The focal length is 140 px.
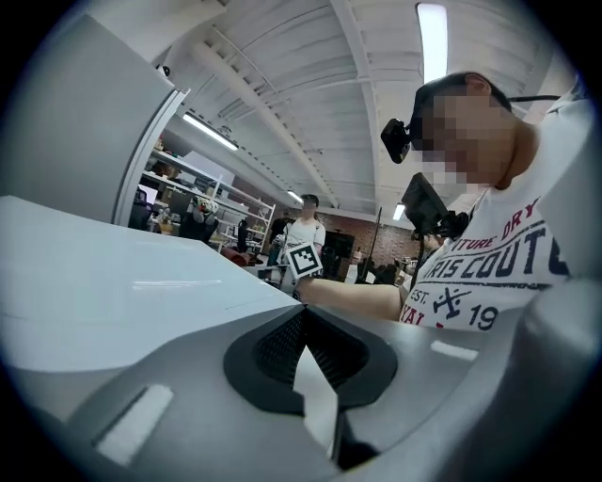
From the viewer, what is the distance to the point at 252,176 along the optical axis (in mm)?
3959

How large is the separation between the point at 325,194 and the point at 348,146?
194.0 cm

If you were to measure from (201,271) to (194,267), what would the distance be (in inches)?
0.58

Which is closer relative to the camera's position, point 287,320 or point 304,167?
point 287,320

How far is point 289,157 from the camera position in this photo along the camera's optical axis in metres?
3.103

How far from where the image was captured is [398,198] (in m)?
3.365

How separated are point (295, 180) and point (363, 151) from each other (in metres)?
2.391

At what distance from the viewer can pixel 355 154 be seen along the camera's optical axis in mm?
2433

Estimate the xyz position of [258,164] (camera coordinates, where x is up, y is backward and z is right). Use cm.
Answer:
(207.0, -364.2, -123.8)

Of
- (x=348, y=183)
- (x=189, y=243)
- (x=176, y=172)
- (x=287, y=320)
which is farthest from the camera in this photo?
(x=348, y=183)

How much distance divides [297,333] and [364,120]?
8.196 ft

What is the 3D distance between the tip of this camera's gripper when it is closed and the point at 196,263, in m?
0.187

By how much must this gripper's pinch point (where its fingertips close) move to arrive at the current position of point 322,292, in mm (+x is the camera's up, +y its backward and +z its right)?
(-63, -180, 35)

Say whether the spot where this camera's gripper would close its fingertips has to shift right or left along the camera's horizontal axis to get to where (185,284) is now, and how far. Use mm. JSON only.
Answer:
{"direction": "left", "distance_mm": 131}

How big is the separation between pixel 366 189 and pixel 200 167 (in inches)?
189.84

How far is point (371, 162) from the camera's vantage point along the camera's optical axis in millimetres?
2481

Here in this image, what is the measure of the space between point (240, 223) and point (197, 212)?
1.278 meters

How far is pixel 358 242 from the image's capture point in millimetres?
4188

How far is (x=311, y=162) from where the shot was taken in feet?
10.272

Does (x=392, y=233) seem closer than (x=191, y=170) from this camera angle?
No

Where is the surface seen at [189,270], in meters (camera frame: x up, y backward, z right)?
(-0.043, -0.155, -0.147)

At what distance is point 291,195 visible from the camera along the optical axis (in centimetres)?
450.2

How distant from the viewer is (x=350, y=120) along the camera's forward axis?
1.702 meters

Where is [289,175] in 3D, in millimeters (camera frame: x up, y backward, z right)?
(1859, -4028, -387)

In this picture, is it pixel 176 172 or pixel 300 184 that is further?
pixel 300 184

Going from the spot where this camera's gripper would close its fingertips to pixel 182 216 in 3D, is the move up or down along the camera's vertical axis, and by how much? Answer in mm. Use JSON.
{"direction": "up", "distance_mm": 331}

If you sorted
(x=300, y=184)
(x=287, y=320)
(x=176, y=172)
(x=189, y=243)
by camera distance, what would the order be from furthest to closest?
(x=300, y=184)
(x=176, y=172)
(x=189, y=243)
(x=287, y=320)
